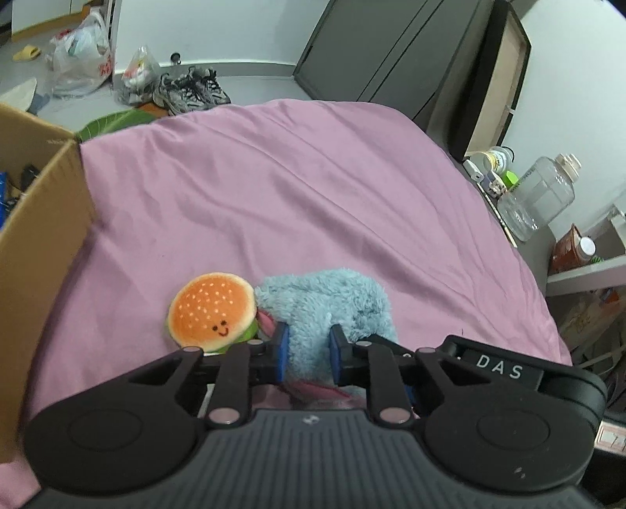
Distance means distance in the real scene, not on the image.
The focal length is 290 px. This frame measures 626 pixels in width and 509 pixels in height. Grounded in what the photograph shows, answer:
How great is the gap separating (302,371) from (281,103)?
0.975 ft

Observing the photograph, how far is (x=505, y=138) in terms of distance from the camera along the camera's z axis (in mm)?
660

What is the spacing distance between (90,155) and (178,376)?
0.222 m

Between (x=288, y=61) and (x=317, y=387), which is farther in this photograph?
(x=288, y=61)

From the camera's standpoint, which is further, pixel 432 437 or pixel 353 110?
pixel 353 110

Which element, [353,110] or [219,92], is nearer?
[353,110]

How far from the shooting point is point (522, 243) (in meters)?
0.469

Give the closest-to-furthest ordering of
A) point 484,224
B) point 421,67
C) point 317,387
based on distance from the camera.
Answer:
point 317,387
point 484,224
point 421,67

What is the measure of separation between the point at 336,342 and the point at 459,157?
0.554 metres

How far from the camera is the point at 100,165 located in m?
0.185

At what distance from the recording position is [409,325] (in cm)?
22.7

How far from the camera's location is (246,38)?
905mm

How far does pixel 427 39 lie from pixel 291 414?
1078 millimetres

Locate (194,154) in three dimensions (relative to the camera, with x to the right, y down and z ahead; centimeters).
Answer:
(-9.8, -9.2, 22.2)

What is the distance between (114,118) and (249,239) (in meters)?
0.889

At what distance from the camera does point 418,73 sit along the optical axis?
0.786 meters

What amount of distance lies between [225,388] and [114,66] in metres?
1.168

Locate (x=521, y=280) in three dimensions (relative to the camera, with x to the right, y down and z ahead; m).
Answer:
(0.297, 0.026, 0.332)

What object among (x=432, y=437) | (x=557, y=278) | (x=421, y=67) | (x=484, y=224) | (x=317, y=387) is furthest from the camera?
(x=421, y=67)

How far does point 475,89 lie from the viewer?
42.6 cm

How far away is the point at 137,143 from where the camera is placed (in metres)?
0.206

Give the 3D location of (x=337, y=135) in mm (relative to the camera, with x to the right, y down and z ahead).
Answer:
(31, -143, 307)

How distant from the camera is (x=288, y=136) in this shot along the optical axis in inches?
10.84
